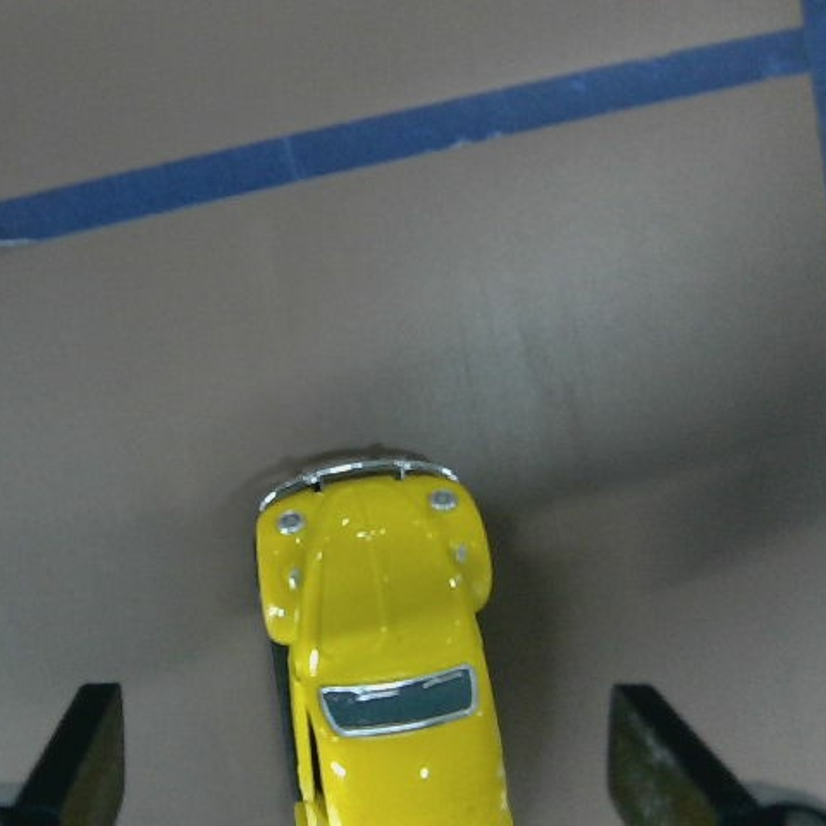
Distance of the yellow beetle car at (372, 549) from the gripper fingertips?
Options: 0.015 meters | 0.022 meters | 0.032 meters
0.032 meters
